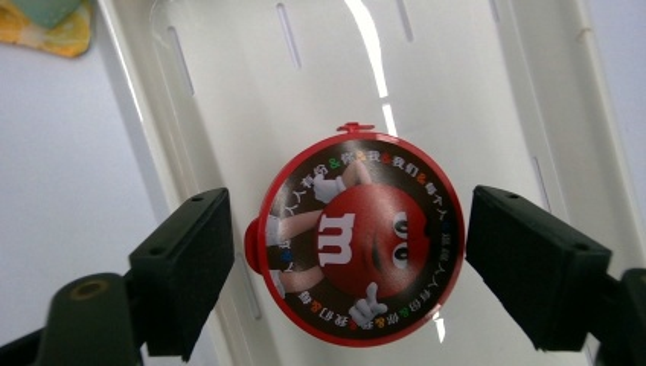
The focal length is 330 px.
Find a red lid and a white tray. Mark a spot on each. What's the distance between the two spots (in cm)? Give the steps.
Red lid: pixel (355, 235), depth ≈ 9.5 cm
White tray: pixel (252, 72), depth ≈ 16.6 cm
Offset in the image plane ≈ 8.4 cm
Depth offset = 16.6 − 9.5 = 7.1 cm
Straight-line distance = √(offset in the image plane² + depth offset²) = √(8.4² + 7.1²) = 11.0 cm
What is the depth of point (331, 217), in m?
0.094
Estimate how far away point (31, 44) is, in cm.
14.8
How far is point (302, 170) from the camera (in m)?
0.095
